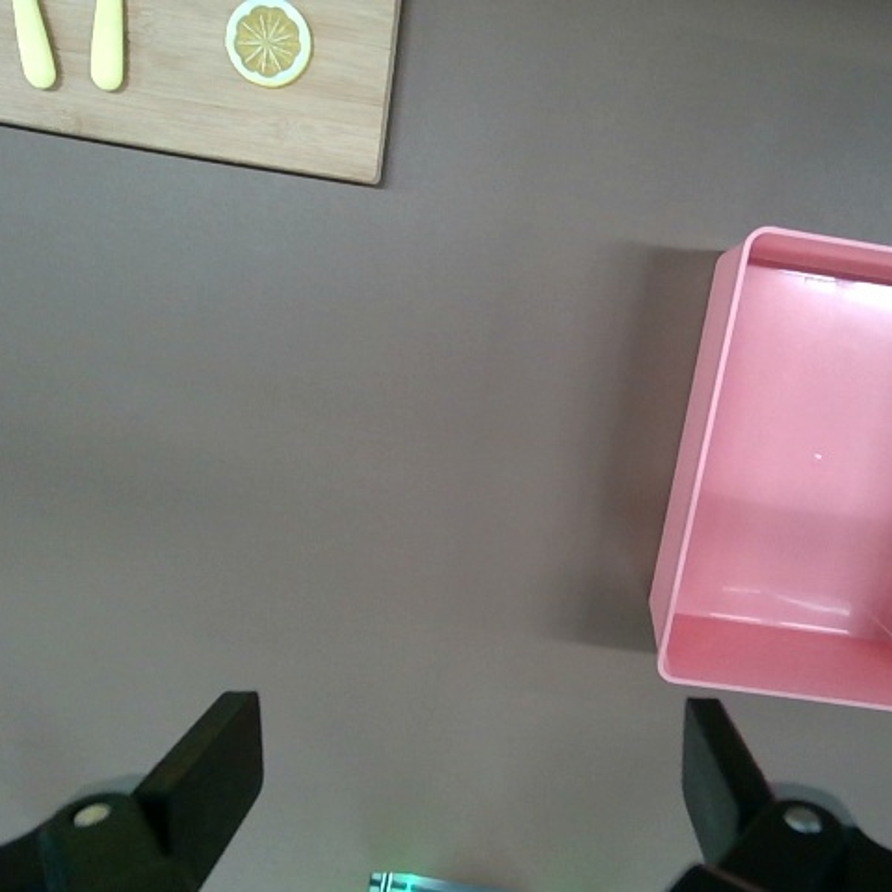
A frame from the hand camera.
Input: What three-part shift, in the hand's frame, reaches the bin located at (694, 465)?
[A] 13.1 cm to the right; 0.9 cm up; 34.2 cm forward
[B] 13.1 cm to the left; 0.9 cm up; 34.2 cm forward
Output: A
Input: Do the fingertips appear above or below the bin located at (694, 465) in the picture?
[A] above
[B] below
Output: B
